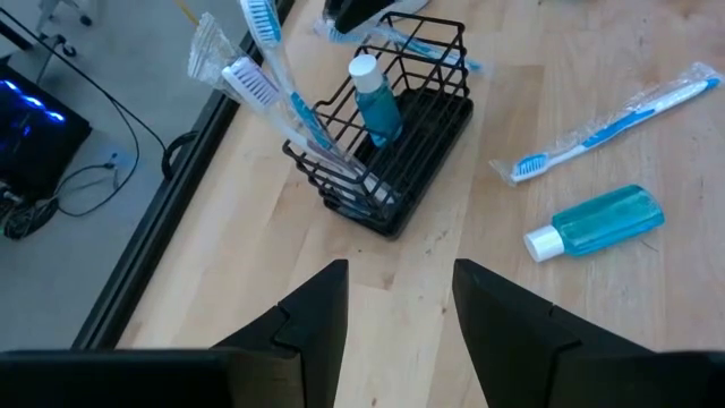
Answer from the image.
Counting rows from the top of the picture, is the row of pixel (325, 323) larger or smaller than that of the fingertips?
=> Larger.
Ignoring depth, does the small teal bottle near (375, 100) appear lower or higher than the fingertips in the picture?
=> Higher.
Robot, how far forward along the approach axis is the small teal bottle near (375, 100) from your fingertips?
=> 8.6 inches.
